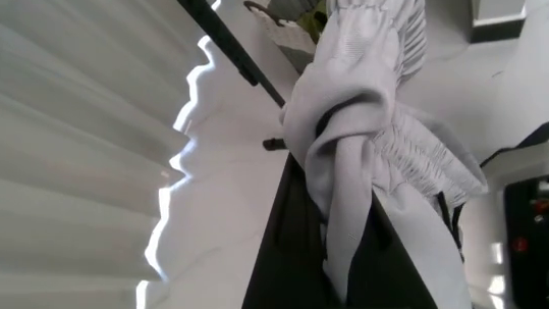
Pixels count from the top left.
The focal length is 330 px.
> Camera distance of the point at (164, 80)?
1) 73.1 cm
2) 144.6 cm
2
> Can you tell if the point at (46, 265) is closer to the camera than the point at (258, 207)?
1) Yes
2) No
1
> How far away does the point at (46, 48) sit from the point where this was shot?
1) 48.5 cm
2) 70.2 cm
3) 101.4 cm
3
> Estimate the camera's range to the point at (94, 243).
1) 115.6 cm
2) 58.2 cm
1
> The point at (164, 80) and the point at (46, 48): distance?
1) 48.1 cm
2) 34.1 cm
1
> How far from the camera would you say the point at (242, 256) is?
1) 53.1 cm
2) 80.6 cm
3) 35.0 cm
4) 122.1 cm
4
> Find the depth of the point at (87, 93).
1) 111.8 cm
2) 73.1 cm
1
